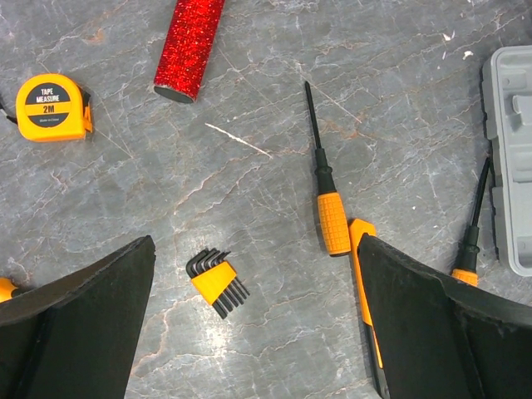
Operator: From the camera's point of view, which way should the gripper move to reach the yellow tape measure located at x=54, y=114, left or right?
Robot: Left
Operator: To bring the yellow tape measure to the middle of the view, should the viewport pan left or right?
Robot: Left
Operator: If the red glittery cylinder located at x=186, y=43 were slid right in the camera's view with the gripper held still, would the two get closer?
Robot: Yes
